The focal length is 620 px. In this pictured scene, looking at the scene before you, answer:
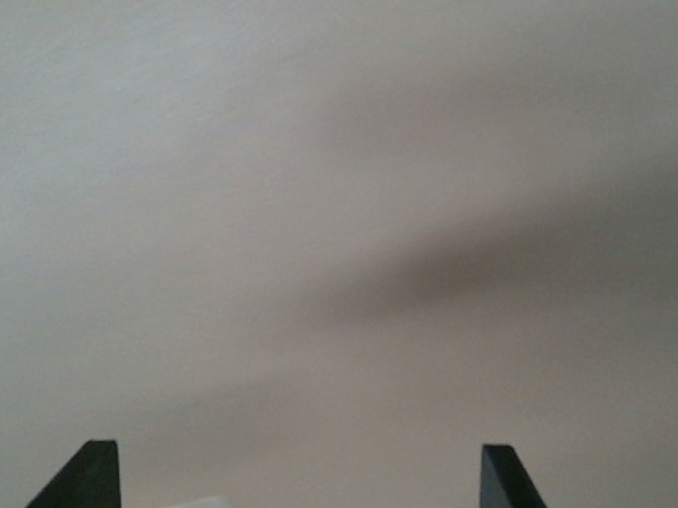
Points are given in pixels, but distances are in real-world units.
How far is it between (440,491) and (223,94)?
0.216 metres

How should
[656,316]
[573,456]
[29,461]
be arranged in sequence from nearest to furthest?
[656,316] < [573,456] < [29,461]

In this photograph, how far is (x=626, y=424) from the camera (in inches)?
11.33

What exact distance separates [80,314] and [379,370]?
0.483 feet

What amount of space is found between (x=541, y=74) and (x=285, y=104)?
107 millimetres

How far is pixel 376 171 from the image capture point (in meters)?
0.265

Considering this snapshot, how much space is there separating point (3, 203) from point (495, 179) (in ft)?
0.739

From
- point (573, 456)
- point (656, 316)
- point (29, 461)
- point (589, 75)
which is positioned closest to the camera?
point (589, 75)

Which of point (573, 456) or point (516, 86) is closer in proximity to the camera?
point (516, 86)

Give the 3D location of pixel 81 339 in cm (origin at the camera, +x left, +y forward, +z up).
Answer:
(12.6, 30.4, -4.2)

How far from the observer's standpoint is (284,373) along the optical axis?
11.74 inches

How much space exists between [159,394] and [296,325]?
0.264 ft

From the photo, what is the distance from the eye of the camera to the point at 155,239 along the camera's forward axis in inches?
11.20

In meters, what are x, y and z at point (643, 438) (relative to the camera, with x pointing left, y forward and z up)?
(-0.143, 0.289, -0.087)

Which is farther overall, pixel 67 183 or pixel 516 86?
pixel 67 183

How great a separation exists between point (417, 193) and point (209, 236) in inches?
3.78

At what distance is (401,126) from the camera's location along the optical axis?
25.8 centimetres

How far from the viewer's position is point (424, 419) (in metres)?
0.298

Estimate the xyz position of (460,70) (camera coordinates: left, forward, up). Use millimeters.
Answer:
(-50, 249, 75)

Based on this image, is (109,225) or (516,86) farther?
(109,225)

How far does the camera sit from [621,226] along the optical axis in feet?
0.858

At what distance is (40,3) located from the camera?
0.850ft

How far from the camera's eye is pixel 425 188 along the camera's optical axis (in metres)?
0.265
